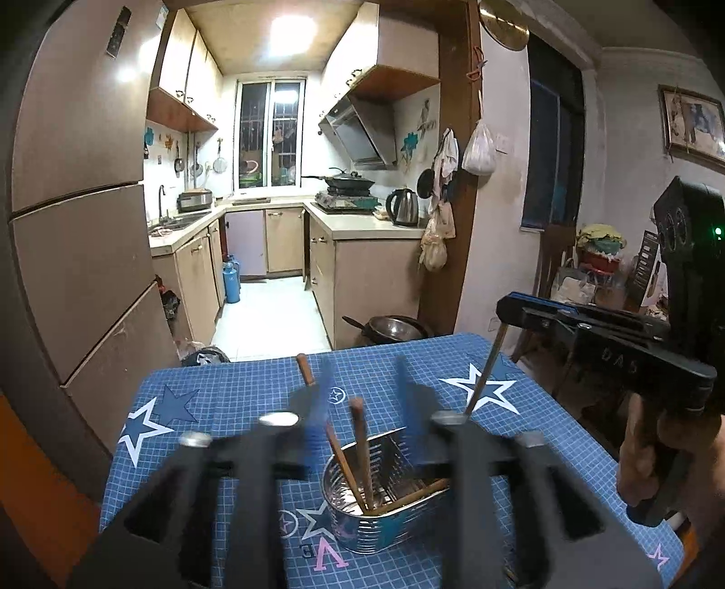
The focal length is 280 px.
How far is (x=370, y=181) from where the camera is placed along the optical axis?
5.958 ft

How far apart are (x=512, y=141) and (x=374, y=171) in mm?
1341

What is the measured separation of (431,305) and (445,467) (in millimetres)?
1526

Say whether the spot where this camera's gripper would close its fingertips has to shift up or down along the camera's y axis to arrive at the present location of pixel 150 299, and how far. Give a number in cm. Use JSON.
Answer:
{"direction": "up", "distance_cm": 3.5}

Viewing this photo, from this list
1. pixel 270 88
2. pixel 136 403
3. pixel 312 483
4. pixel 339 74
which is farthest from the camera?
pixel 270 88

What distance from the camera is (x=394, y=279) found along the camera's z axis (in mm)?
1516

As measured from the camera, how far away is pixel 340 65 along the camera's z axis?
1.538 metres

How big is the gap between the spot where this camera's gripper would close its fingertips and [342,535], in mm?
207

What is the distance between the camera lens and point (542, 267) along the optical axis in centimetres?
141.5

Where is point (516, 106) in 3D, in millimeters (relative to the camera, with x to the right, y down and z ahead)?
(759, -958, 978)

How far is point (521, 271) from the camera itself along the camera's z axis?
1.423 metres

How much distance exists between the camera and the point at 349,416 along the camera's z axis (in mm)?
406

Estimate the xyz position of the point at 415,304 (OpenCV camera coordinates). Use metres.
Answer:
(0.305, 0.032, 1.643)

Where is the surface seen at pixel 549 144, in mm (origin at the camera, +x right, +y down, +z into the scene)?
(1130, -941, 1216)

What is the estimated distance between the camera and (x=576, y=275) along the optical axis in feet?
4.363

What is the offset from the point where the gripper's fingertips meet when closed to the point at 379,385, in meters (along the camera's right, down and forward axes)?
(0.027, 0.117, 0.344)

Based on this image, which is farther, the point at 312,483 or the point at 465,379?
the point at 465,379

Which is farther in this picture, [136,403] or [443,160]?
[443,160]

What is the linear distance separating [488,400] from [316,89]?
3300 mm

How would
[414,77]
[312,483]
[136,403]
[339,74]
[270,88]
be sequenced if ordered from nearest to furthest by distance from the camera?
1. [312,483]
2. [136,403]
3. [414,77]
4. [339,74]
5. [270,88]

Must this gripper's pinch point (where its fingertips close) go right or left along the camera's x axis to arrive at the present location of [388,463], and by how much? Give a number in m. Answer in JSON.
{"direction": "right", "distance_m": 0.025}

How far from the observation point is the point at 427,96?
1.270 metres

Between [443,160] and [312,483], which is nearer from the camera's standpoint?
[312,483]

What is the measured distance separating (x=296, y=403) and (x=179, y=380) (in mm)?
494

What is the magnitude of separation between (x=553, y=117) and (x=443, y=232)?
1.162 meters

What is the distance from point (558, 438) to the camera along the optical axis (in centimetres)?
33.4

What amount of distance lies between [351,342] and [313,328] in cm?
46.5
